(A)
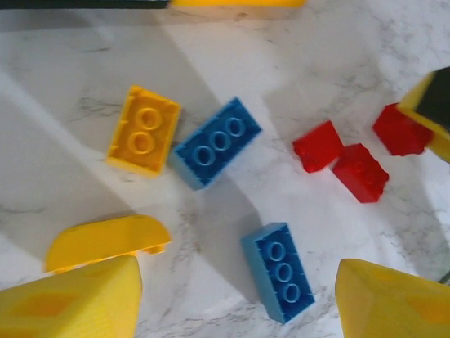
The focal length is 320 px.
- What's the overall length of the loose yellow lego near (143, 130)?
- My estimate is 4.9 cm.
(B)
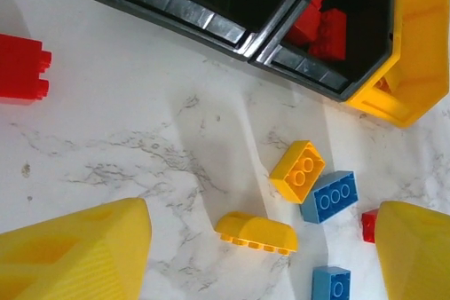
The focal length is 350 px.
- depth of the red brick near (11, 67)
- Close to 17.3 cm.
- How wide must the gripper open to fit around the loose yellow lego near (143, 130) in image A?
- Close to 3.2 cm.
